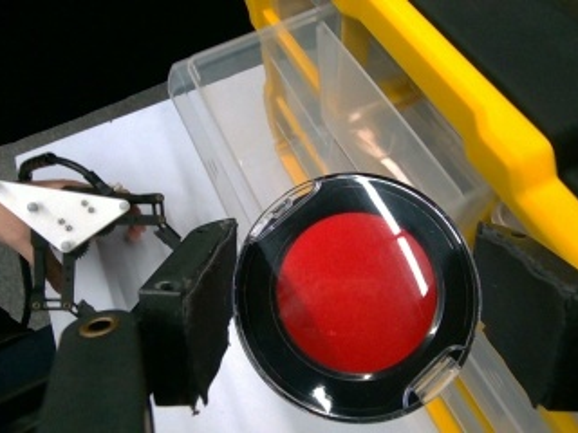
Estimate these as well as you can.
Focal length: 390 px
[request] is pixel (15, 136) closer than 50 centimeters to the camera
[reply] No
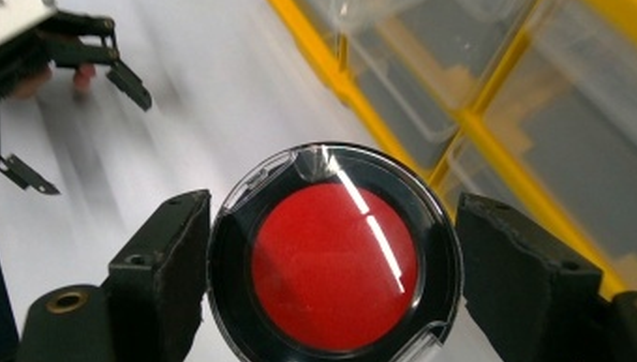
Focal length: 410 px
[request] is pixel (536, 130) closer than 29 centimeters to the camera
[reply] Yes
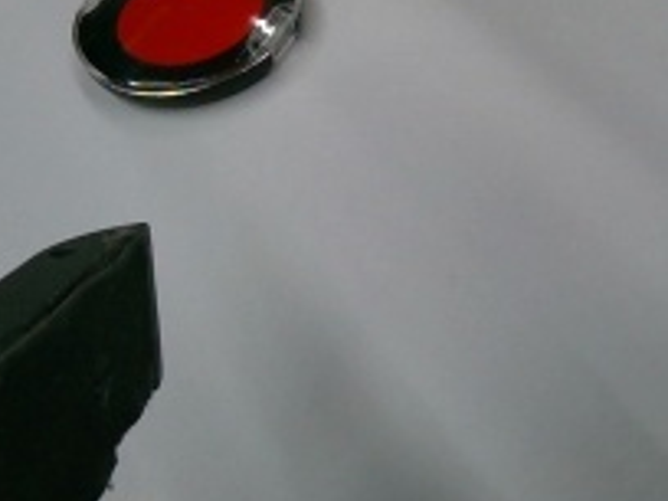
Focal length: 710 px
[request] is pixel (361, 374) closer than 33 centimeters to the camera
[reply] Yes
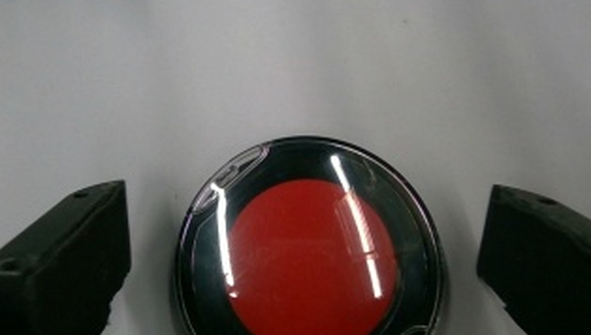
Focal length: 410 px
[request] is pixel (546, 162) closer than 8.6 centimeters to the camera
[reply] No
